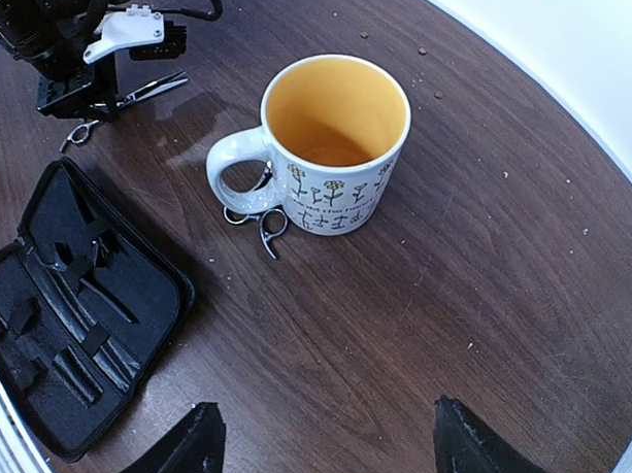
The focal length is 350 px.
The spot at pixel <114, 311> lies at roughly 25.8 centimeters from the camera.
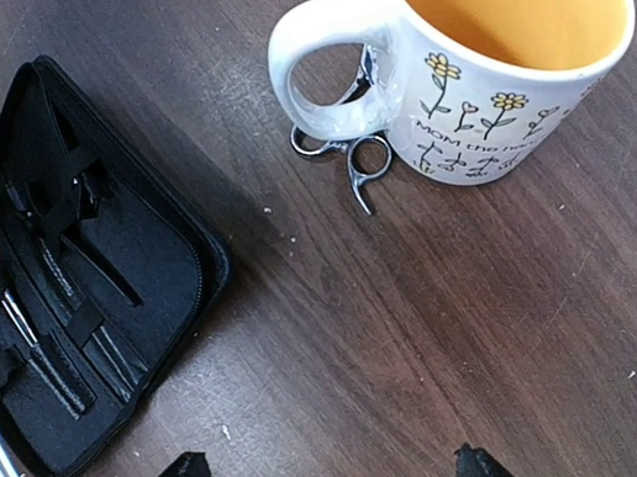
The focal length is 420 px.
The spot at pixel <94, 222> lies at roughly 23.0 centimeters from the camera.
